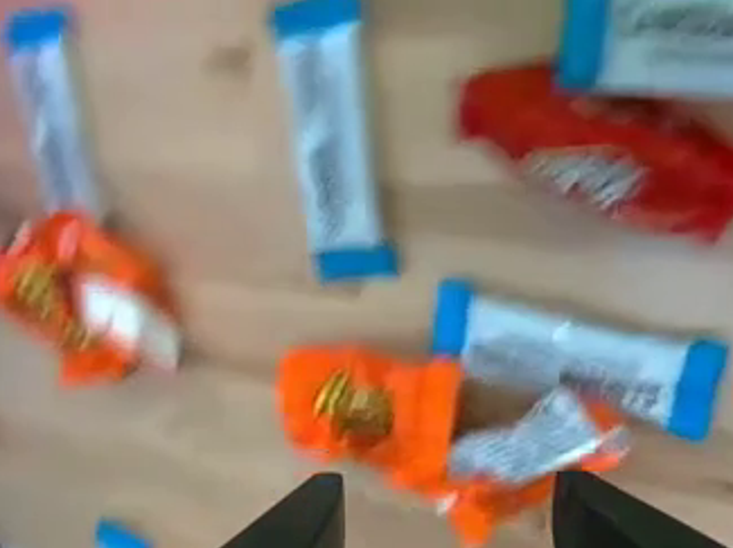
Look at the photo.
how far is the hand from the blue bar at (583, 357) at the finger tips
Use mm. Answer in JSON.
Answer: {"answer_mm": 134}
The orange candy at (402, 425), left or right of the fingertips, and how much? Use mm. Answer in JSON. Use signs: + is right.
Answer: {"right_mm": -9}
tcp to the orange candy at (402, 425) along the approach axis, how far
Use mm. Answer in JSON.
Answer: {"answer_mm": 142}
